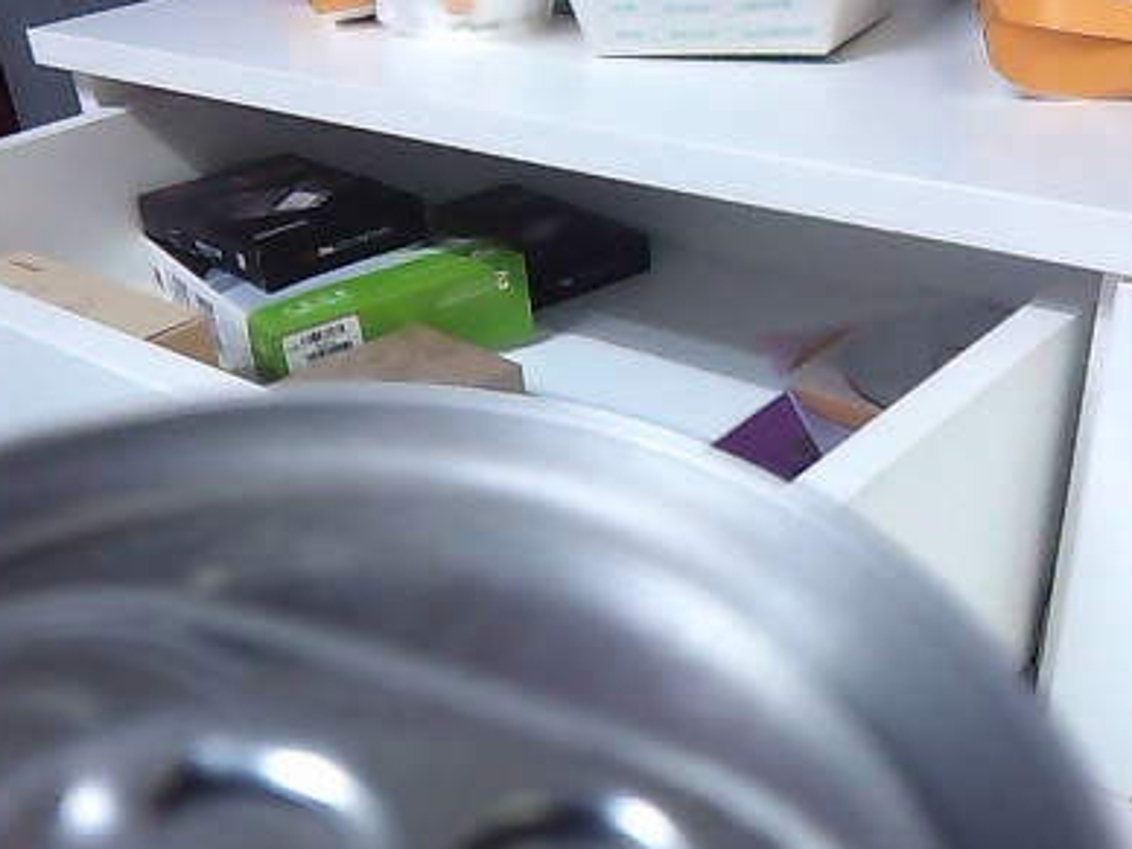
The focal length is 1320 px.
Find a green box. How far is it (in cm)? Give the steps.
Pixel: (468, 293)
Endpoints: (249, 328), (526, 289)
Size in the image = √((526 − 249)² + (328 − 289)²) = 280 px
Actual size ≈ 13.6 cm
Distance = focal length × actual size ÷ size in the image = 1320 × 13.6 ÷ 280 = 64.1 cm
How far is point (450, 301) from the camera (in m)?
0.64
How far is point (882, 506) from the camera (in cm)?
37.0
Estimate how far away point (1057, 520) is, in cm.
46.6
